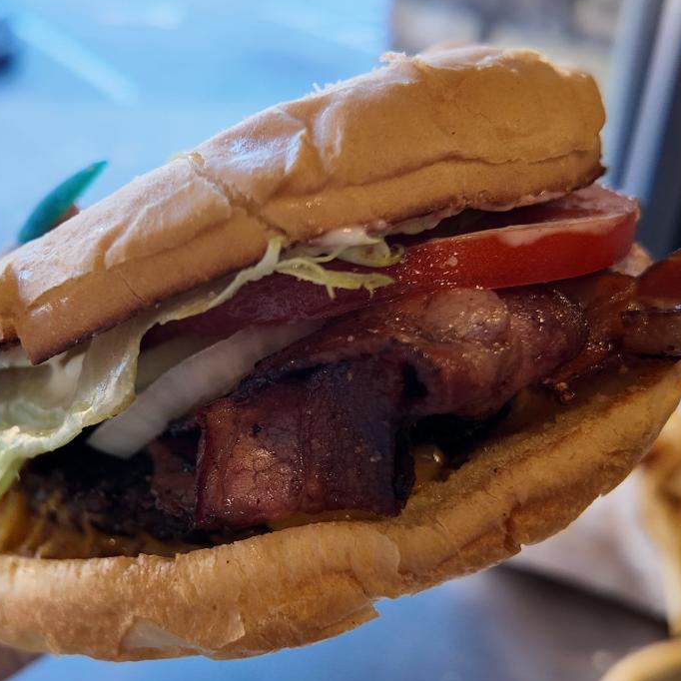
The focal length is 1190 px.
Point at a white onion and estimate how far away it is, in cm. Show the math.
Position in the image: (193, 385)
Edge pixels: (95, 447), (317, 322)
Size in the image = √((317 − 95)² + (447 − 322)²) = 255 px
Actual size ≈ 4.1 cm
Depth = focal length × actual size / size in the image = 1190 × 4.1 / 255 = 19.1 cm
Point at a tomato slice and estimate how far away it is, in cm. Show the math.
Position in the image: (450, 261)
Edge pixels: (147, 337), (634, 217)
Size in the image = √((634 − 147)² + (337 − 217)²) = 502 px
Actual size ≈ 7.7 cm
Depth = focal length × actual size / size in the image = 1190 × 7.7 / 502 = 18.3 cm
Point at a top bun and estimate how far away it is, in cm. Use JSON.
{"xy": [278, 192], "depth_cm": 17.2}
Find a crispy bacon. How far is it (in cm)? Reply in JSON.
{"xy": [395, 389], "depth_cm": 17.8}
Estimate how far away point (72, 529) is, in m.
0.209
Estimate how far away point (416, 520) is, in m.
0.183
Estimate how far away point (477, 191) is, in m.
0.177
